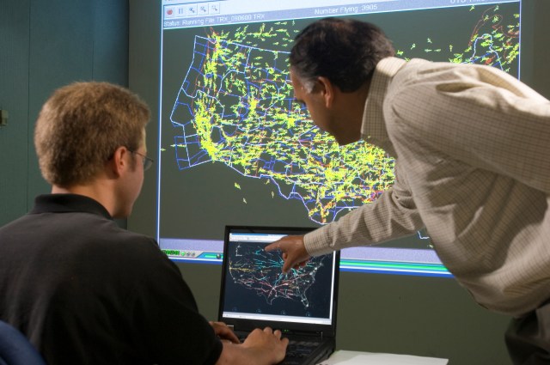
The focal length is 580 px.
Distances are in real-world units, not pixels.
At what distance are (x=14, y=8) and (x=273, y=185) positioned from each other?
1546 mm

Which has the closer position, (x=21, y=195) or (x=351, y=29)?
(x=351, y=29)

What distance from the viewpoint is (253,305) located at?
198cm

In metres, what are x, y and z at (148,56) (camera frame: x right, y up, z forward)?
(-0.76, 0.76, 3.49)

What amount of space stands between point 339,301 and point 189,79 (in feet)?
4.97

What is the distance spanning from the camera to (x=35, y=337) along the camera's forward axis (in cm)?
112

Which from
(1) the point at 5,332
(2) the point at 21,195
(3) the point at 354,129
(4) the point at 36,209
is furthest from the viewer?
(2) the point at 21,195

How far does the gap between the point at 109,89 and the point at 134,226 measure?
2.22 metres

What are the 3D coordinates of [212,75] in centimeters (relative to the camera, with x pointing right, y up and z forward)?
(-36, 61, 335)

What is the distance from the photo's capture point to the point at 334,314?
1882 millimetres

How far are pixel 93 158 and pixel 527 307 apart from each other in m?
0.99

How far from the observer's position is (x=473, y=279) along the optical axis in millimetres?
1333

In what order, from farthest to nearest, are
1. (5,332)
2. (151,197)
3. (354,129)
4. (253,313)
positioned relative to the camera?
1. (151,197)
2. (253,313)
3. (354,129)
4. (5,332)

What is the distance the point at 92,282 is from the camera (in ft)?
3.68

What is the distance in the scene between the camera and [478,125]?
1115mm

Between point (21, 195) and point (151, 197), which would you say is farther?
point (151, 197)

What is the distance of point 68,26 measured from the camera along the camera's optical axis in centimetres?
309

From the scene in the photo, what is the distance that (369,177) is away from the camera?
3.04 m

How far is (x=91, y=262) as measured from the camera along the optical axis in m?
1.13

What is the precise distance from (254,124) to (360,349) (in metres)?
1.34

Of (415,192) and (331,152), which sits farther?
(331,152)

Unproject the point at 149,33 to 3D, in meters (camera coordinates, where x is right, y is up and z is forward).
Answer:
(-0.75, 0.89, 3.49)

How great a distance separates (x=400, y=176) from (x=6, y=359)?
1.16 metres
